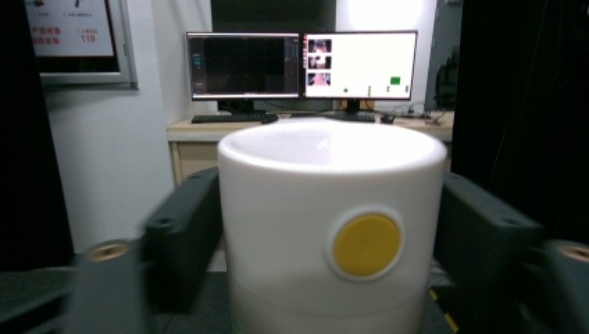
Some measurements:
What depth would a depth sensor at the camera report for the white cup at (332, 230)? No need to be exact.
Maybe 6 cm.
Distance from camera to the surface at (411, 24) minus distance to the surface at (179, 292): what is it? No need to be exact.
Around 305 cm, I think.
